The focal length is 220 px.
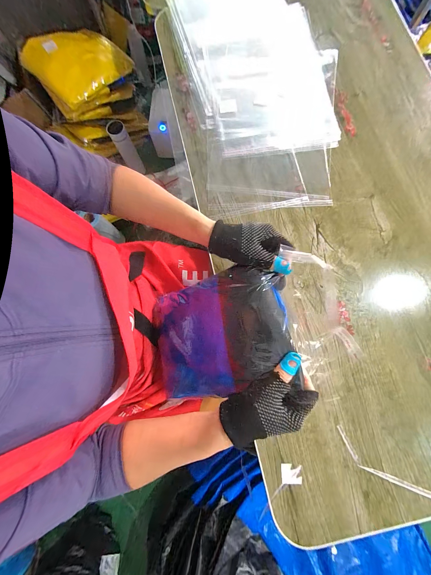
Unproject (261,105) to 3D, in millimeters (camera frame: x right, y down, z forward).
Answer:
(106, -416, 510)

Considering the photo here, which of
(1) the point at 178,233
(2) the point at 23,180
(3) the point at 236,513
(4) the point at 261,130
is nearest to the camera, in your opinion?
(2) the point at 23,180

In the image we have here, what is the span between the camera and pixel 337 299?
426 millimetres

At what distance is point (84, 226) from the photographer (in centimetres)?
23.6

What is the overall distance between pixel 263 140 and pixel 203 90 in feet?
0.602

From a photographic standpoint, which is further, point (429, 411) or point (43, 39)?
point (43, 39)

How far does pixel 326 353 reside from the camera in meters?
0.401

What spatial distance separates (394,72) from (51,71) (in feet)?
3.179

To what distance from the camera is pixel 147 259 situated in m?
0.477

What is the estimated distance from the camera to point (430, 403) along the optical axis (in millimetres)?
383

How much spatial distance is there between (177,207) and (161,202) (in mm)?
26

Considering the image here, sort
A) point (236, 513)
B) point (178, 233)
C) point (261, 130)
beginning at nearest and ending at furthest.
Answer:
point (178, 233) → point (261, 130) → point (236, 513)

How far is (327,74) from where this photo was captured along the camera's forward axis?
20.21 inches

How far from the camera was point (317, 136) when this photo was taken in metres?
0.481

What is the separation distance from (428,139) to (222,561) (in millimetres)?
1164

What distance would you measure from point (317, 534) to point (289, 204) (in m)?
0.583

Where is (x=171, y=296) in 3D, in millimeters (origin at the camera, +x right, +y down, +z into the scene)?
(-84, 17, 424)

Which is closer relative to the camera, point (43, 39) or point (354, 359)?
point (354, 359)

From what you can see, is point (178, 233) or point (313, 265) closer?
point (178, 233)

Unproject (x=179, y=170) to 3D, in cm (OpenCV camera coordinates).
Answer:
(-15.2, -49.0, 93.1)

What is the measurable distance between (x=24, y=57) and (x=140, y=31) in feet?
1.449

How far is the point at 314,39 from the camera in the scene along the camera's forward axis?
0.527 metres

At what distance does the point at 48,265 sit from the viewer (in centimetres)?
20.4
